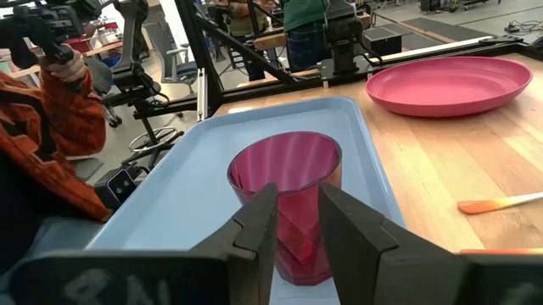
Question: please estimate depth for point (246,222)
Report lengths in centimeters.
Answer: I'd estimate 7.4 cm.

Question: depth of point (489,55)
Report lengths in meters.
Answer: The camera is 0.628 m from point (489,55).

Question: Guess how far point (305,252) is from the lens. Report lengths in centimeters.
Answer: 21.2 cm.

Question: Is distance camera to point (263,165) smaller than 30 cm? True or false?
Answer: True.

